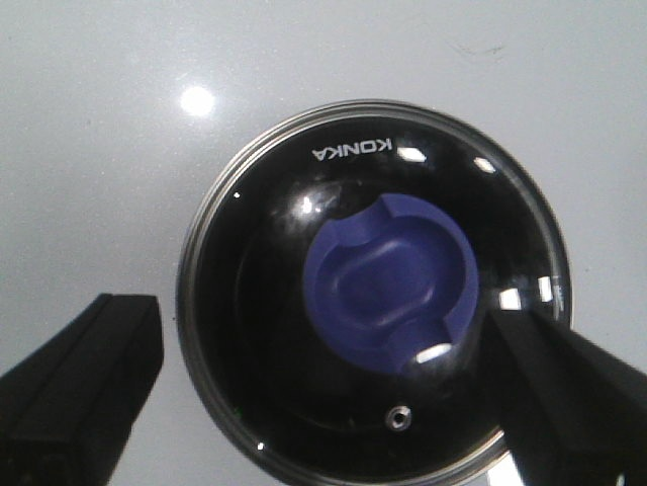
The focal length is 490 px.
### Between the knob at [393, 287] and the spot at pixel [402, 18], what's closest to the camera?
It looks like the knob at [393, 287] is nearer.

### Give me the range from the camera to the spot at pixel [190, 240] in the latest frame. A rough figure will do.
Around 22 centimeters.

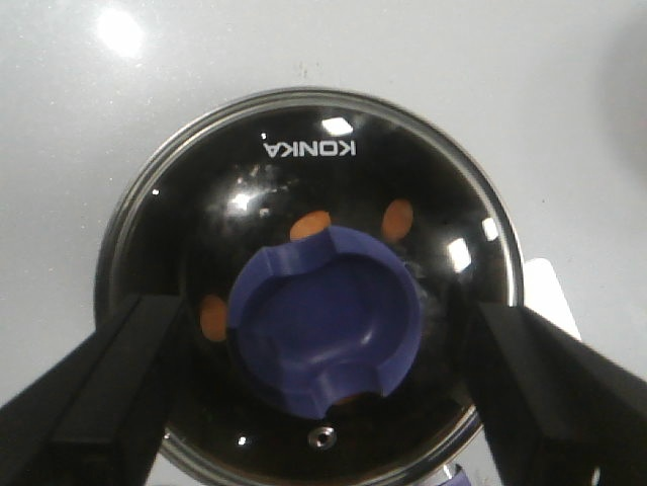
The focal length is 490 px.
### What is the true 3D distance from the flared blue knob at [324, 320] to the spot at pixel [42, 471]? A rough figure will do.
I'd say 10 centimeters.

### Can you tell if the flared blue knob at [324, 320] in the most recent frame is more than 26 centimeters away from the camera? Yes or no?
No.

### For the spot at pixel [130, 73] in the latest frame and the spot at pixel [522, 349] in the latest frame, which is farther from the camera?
It would be the spot at pixel [130, 73] in the latest frame.

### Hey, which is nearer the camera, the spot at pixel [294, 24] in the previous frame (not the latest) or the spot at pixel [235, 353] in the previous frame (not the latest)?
The spot at pixel [235, 353] in the previous frame (not the latest) is closer.

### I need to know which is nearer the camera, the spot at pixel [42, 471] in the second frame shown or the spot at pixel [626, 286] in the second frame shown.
The spot at pixel [42, 471] in the second frame shown is closer.

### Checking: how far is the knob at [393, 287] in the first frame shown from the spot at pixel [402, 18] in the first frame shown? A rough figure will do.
About 24 centimeters.

